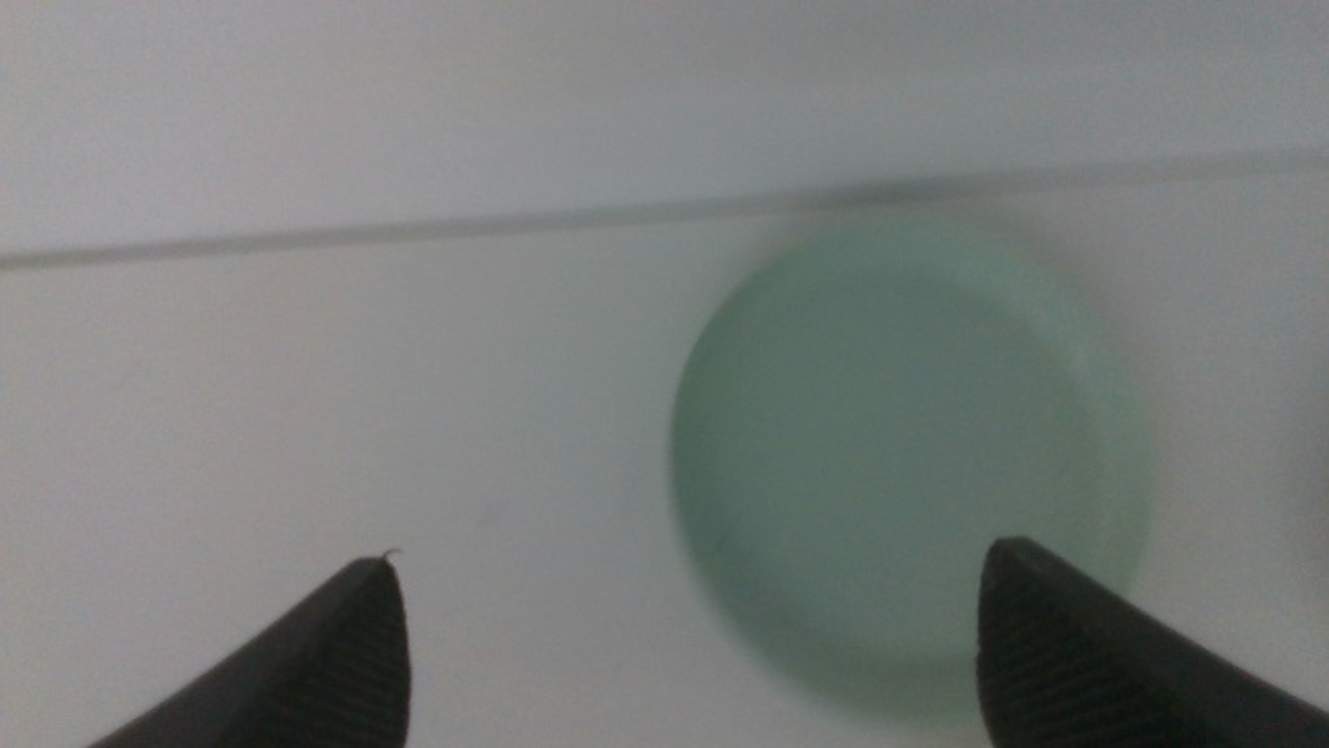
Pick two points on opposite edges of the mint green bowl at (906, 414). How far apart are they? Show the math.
Actual size ≈ 19.4 cm
Edge pixels: (725, 612), (1085, 308)
Size in the image = sqrt((1085 - 725)^2 + (612 - 308)^2) = 471 px
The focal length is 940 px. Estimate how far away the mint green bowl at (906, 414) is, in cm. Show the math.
Depth = focal length * actual size / size in the image = 940 * 19.4 / 471 = 38.7 cm
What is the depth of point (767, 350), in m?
0.385
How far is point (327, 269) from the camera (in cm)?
39.2
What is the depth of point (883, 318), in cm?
38.8
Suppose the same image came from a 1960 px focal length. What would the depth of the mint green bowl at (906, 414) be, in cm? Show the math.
Depth = focal length * actual size / size in the image = 1960 * 19.4 / 471 = 80.7 cm
